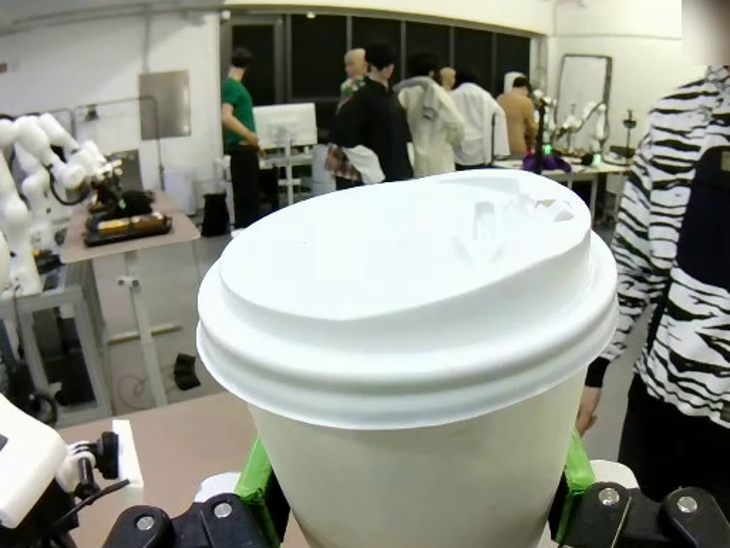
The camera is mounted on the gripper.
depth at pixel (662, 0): 187.9 in
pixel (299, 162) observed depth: 210.1 in
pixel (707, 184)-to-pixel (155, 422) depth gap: 10.9 in
